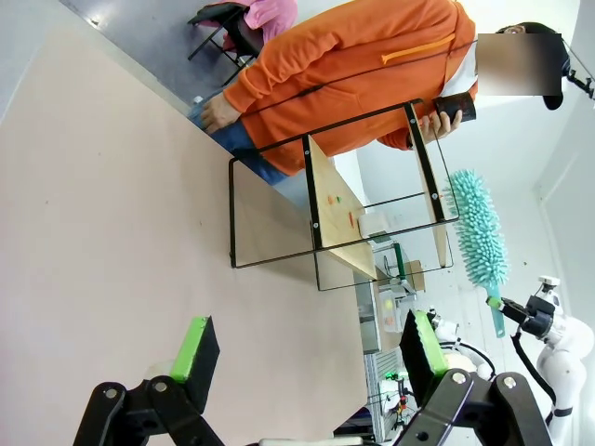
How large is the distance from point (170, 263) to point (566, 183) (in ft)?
12.876

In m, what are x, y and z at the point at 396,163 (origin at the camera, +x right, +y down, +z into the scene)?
(0.936, -0.771, 3.255)

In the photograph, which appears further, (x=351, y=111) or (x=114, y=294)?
(x=351, y=111)

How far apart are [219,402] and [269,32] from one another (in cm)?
227.9

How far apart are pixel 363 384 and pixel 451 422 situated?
1097 millimetres

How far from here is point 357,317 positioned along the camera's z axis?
119.9 cm

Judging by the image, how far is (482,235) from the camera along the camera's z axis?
650 mm

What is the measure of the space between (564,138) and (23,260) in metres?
4.036

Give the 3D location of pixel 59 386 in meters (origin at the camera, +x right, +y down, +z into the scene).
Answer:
(-0.210, 0.126, 0.215)

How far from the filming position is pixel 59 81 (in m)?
0.283

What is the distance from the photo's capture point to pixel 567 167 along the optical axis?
2.749 m

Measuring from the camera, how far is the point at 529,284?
3.282m

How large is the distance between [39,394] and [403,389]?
217.9cm

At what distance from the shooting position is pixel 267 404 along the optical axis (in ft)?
1.702

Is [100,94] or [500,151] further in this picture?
[500,151]

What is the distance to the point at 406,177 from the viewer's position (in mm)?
3440

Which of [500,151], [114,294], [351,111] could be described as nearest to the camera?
[114,294]

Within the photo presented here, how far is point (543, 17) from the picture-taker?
1747 mm

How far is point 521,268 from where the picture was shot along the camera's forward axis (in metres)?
3.389

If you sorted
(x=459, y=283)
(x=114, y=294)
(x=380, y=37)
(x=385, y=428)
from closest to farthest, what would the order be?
1. (x=114, y=294)
2. (x=380, y=37)
3. (x=385, y=428)
4. (x=459, y=283)

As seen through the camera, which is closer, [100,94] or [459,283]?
[100,94]

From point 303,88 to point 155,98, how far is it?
12.46 inches

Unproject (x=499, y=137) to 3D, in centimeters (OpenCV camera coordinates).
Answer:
(193.5, -102.0, 283.2)
